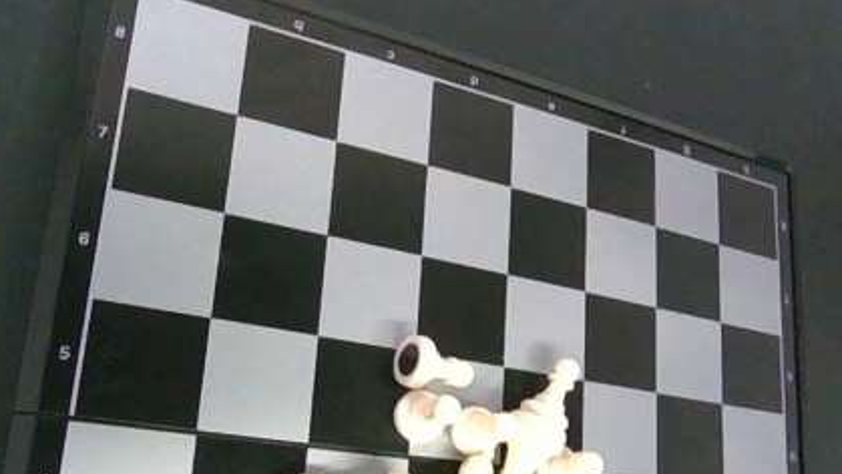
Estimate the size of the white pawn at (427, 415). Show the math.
Real span ≈ 1.6 cm
Edges: (405, 393), (442, 430)
Apparent span = sqrt((442 - 405)^2 + (430 - 393)^2) = 52 px
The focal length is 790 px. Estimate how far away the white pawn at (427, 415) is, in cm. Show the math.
Depth = focal length * real span / apparent span = 790 * 1.6 / 52 = 24.3 cm
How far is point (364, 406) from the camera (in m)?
0.234
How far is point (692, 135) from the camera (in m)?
0.311
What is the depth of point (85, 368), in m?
0.206
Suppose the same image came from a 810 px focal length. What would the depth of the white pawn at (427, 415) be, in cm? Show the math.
Depth = focal length * real span / apparent span = 810 * 1.6 / 52 = 24.9 cm
